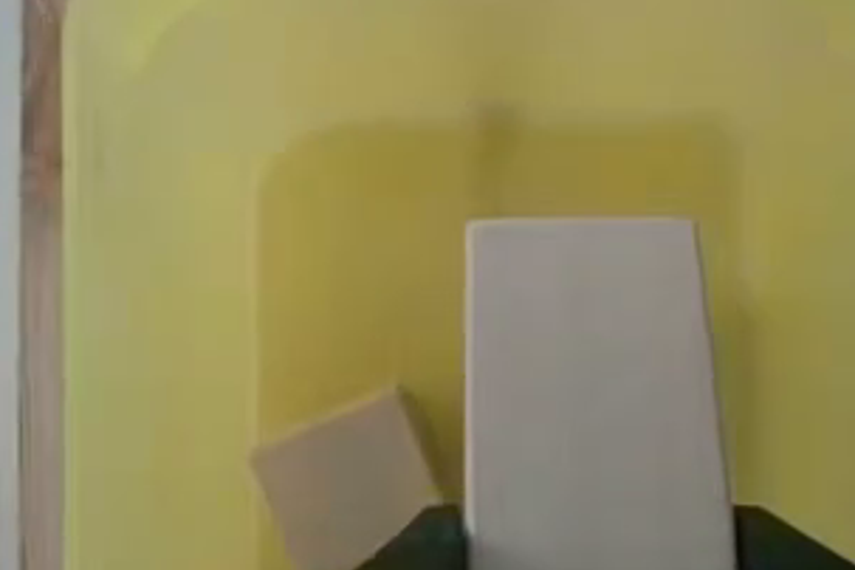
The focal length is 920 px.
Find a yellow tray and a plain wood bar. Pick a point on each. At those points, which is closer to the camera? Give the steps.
Yellow tray: pixel (173, 218), depth ≈ 20.2 cm
Plain wood bar: pixel (579, 419), depth ≈ 10.3 cm
Comparison: 10.3 < 20.2
Answer: plain wood bar
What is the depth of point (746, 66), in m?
0.204
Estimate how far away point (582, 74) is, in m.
0.204
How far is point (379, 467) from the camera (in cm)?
17.0
